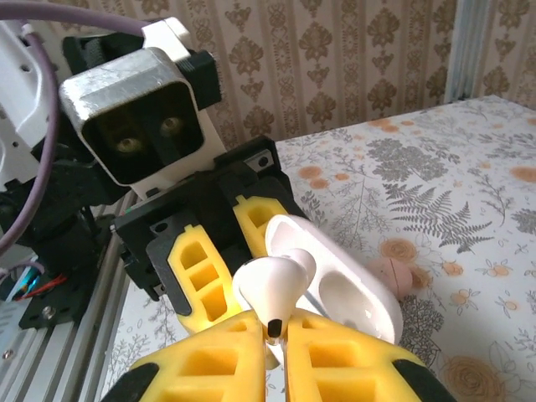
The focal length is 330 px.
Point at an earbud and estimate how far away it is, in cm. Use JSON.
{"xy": [269, 284], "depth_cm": 7.6}
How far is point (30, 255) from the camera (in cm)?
48.3
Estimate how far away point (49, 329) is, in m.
0.36
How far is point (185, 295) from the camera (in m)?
0.13
